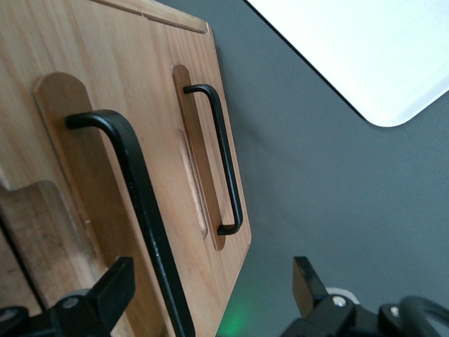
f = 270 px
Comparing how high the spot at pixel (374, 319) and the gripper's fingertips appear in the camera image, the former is lower.
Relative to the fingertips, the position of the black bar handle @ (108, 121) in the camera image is higher.
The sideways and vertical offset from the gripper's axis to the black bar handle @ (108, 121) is 4.8 centimetres to the left and 7.9 centimetres up.
